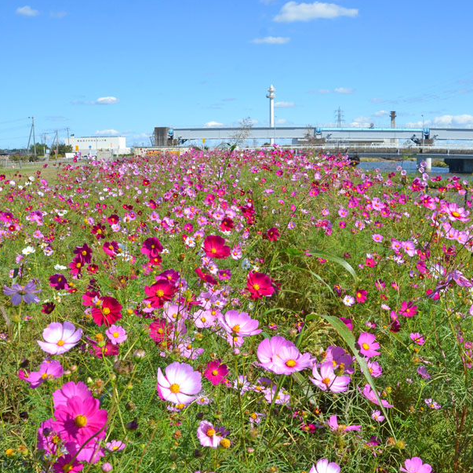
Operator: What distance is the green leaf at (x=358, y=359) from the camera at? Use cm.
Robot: 83.4 centimetres
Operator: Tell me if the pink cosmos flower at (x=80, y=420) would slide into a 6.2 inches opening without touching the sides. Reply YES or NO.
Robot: YES
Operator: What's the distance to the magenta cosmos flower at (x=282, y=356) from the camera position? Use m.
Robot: 0.851 metres
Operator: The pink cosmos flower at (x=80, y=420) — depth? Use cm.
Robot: 78.3 centimetres
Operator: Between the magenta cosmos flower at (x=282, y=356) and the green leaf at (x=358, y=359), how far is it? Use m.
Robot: 0.116 metres
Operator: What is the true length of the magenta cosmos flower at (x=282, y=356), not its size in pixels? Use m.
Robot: 0.083 metres
